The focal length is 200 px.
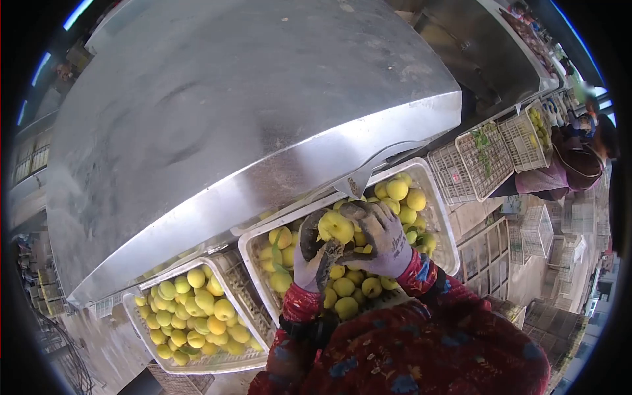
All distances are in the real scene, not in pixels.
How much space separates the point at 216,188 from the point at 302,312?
9.93 inches

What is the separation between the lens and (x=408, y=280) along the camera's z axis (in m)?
0.290

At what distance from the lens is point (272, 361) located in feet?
0.966

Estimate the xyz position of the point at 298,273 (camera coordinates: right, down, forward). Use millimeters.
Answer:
(-31, 109, 312)

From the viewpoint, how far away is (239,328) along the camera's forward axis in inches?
20.06

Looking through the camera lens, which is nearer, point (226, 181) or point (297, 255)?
point (226, 181)

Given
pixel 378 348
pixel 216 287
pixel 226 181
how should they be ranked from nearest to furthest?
pixel 226 181, pixel 378 348, pixel 216 287

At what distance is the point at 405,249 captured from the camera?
291 millimetres

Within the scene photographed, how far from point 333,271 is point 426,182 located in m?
0.368

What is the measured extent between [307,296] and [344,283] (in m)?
0.276

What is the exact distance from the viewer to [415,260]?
0.960ft

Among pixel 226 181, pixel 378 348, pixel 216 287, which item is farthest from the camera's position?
pixel 216 287

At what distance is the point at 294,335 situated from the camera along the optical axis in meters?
0.304

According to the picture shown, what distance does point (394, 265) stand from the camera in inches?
11.17

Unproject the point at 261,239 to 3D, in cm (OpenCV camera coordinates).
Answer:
(-17.5, 10.6, 61.2)

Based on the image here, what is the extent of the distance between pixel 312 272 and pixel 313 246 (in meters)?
0.052

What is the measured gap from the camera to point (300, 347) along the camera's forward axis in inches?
11.98

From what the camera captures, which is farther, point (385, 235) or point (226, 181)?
point (385, 235)

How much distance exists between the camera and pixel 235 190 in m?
0.159

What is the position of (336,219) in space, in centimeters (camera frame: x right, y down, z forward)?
(2.8, 2.1, 30.6)

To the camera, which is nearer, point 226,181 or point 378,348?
point 226,181

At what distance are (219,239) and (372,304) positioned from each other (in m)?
0.485

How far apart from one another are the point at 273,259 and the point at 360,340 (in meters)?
0.284
